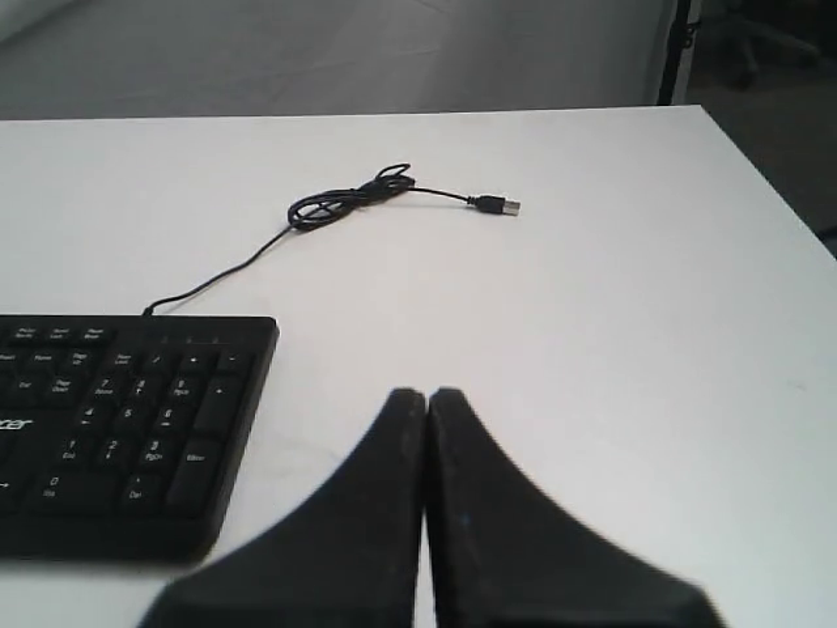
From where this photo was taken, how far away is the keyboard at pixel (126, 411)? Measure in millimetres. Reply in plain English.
316 mm, roughly.
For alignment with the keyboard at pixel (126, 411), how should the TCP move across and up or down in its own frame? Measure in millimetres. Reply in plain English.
Move the gripper 141 mm to the left and 93 mm down.
